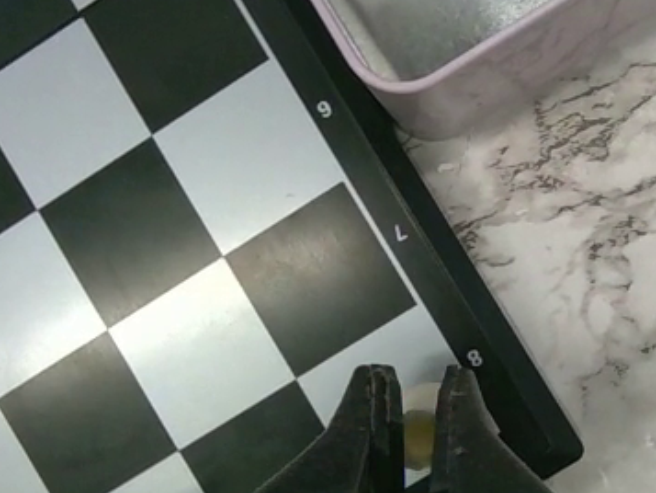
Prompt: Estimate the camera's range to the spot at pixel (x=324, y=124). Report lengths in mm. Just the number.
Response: 177

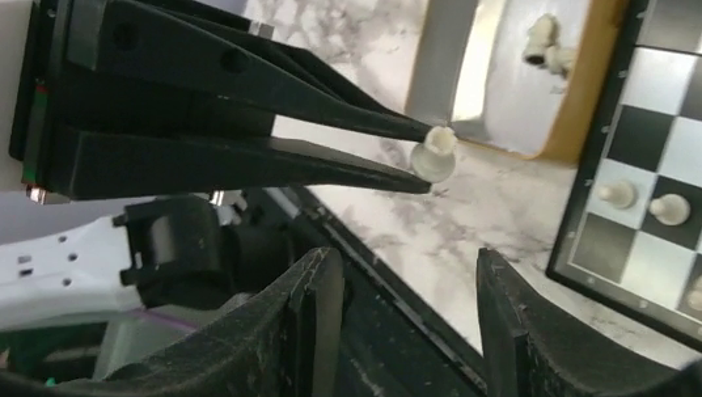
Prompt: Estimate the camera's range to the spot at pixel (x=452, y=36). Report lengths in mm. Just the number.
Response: 385

